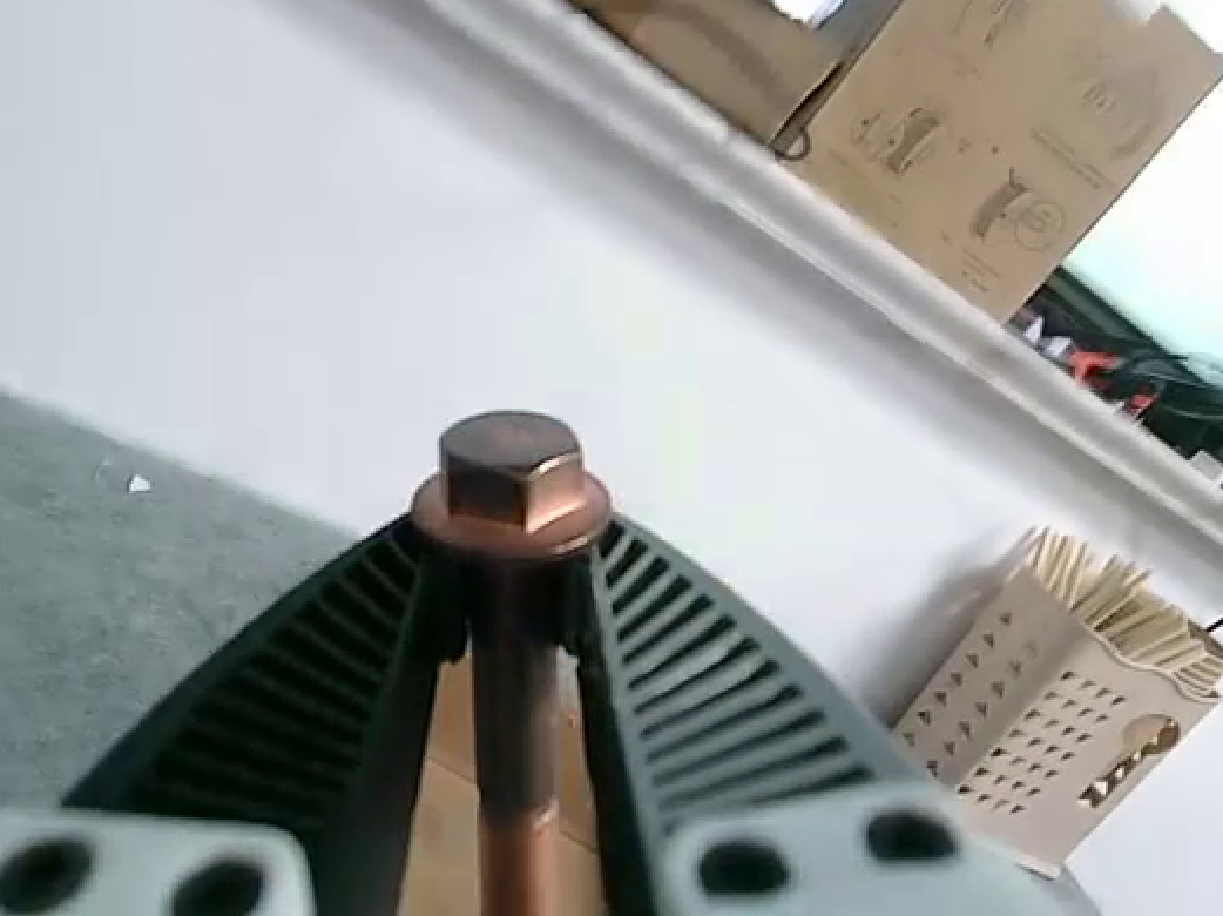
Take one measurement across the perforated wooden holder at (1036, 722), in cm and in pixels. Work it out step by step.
True size ~ 14.9 cm
Edge pixels: (953, 653), (1132, 789)
Size in pixels = sqrt((1132 - 953)**2 + (789 - 653)**2) = 225 px
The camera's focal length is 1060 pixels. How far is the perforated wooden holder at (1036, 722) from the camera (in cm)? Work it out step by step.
Depth = focal length * true size / size in pixels = 1060 * 14.9 / 225 = 70.2 cm
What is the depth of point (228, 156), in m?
0.448
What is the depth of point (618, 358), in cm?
54.1
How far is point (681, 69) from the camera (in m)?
0.458
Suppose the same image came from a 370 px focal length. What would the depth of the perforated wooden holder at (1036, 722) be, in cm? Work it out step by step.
Depth = focal length * true size / size in pixels = 370 * 14.9 / 225 = 24.5 cm
